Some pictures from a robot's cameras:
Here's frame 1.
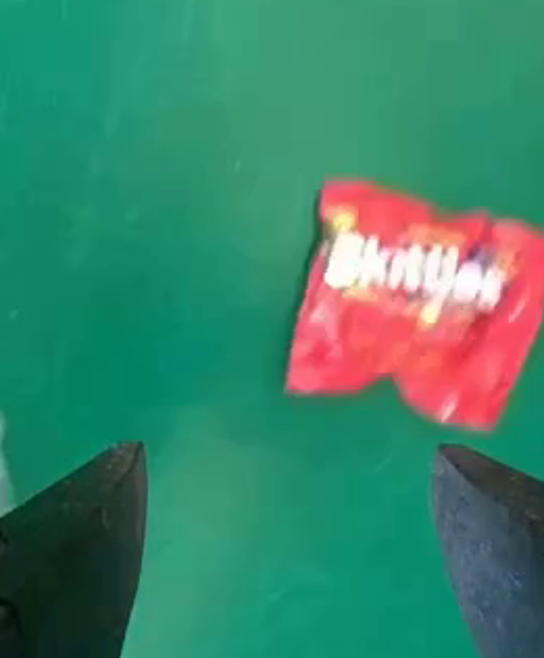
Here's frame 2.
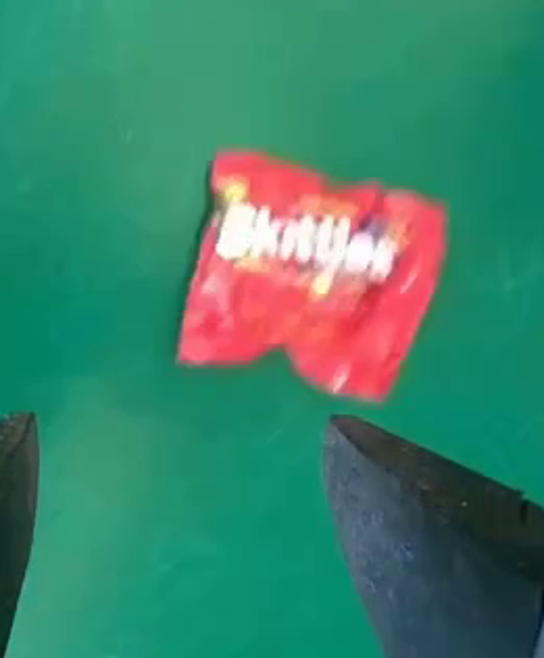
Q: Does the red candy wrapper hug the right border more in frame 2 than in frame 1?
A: no
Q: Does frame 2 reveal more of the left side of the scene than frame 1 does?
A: no
